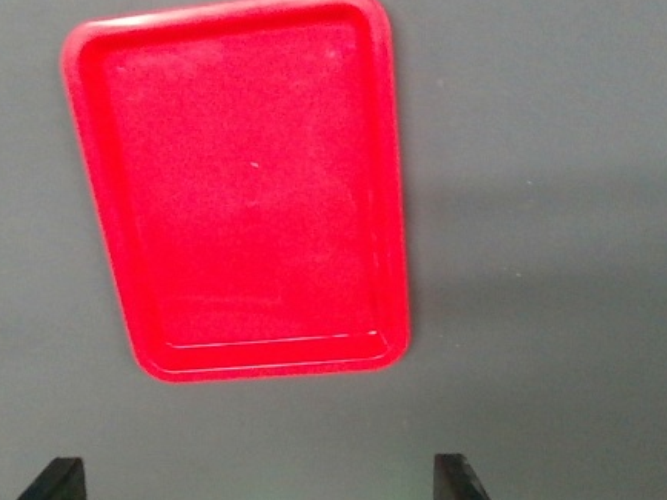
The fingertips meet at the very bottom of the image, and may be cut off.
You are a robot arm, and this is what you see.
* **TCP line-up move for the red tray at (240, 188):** left 43 mm and up 102 mm
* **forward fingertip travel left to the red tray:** 379 mm
